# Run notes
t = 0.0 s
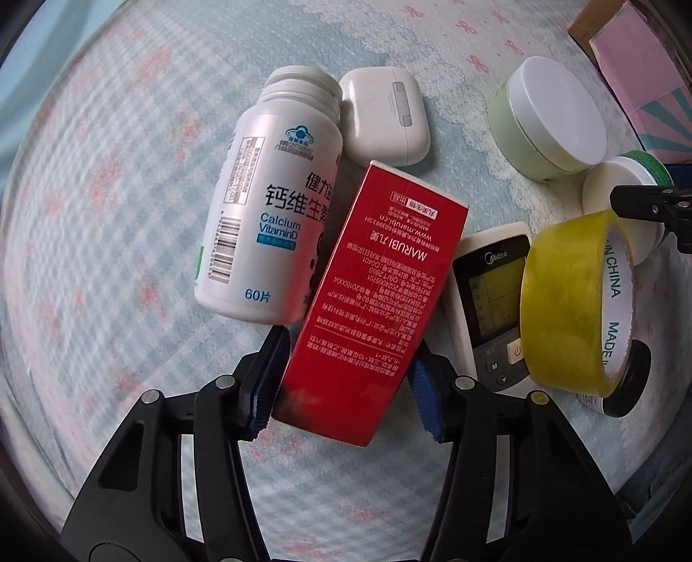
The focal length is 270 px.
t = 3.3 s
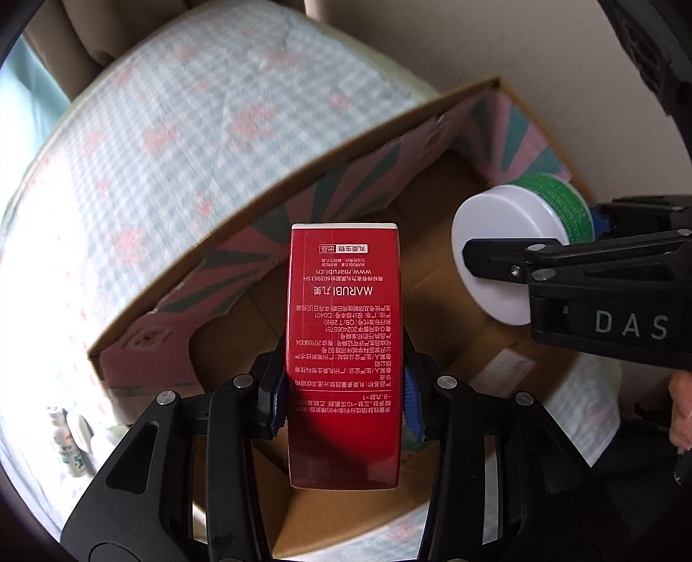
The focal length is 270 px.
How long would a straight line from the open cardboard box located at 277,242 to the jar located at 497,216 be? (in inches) 4.7
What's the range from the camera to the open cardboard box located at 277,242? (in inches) 6.0
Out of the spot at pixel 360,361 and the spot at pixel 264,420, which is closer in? spot at pixel 264,420
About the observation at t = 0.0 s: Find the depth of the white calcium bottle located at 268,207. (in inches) 3.3
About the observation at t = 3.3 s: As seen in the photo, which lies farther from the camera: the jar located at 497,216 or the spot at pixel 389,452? jar located at 497,216
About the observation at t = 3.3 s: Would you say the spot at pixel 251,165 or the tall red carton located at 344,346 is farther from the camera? spot at pixel 251,165
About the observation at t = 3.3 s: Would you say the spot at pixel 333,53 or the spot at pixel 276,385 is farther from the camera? spot at pixel 333,53
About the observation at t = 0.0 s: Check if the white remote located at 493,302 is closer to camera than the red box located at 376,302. No.
